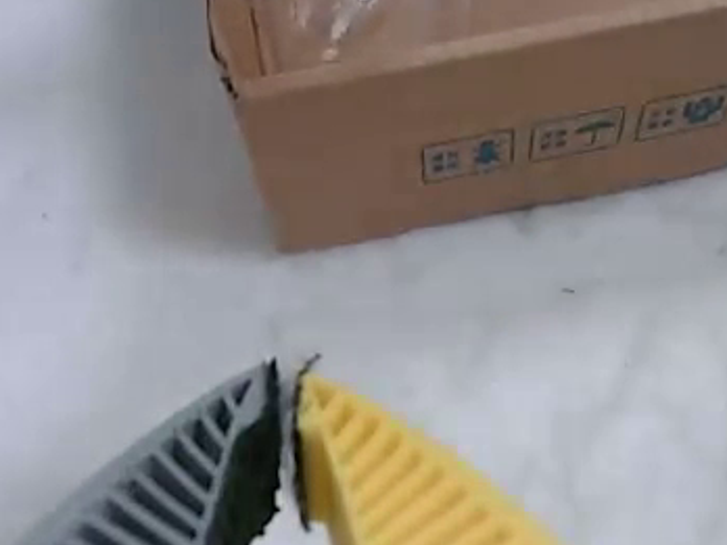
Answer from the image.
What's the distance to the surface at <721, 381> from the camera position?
~18.6 centimetres.
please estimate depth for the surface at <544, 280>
~20.3 centimetres.
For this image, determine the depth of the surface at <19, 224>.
~23.1 centimetres.
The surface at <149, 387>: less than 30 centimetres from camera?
Yes.
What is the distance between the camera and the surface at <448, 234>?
~21.3 centimetres.
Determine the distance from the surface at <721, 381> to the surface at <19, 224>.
~16.4 centimetres.
